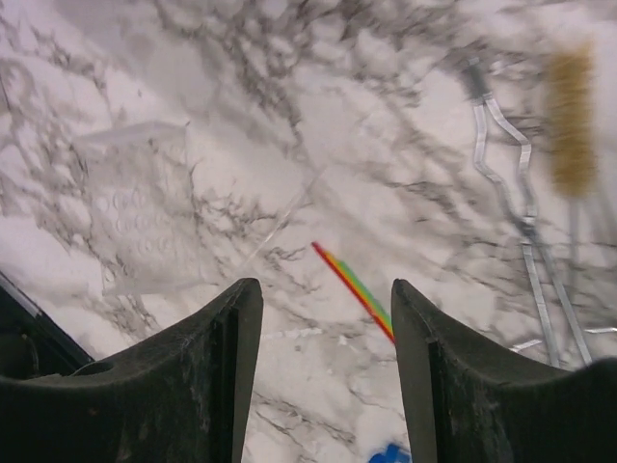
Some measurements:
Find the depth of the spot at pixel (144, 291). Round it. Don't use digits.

Thirty-nine centimetres.

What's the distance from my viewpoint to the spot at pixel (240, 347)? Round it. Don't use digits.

Twelve centimetres.

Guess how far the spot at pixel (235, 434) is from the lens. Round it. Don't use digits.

Eleven centimetres.

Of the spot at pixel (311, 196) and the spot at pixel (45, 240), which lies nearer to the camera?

The spot at pixel (311, 196).

